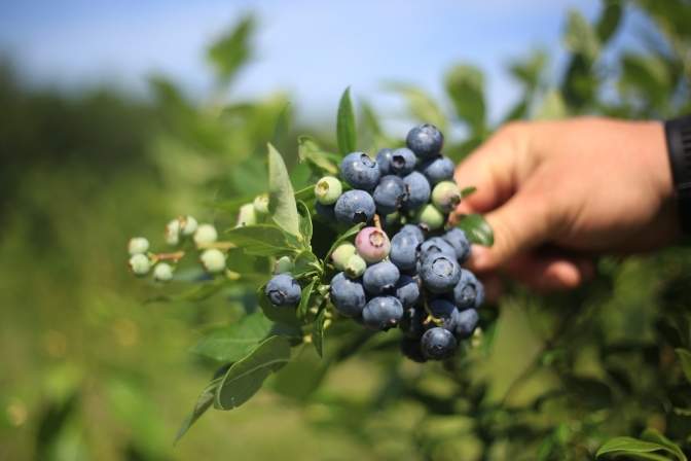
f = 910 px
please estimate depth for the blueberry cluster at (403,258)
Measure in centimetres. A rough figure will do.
approximately 34 cm
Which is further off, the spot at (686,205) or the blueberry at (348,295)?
the spot at (686,205)
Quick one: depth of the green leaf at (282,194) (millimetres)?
approximately 326 mm
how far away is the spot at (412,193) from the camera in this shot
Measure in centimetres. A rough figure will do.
approximately 36 cm
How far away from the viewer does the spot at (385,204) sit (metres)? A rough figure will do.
approximately 0.34 m
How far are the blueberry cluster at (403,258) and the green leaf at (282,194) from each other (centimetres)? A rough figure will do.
approximately 5 cm
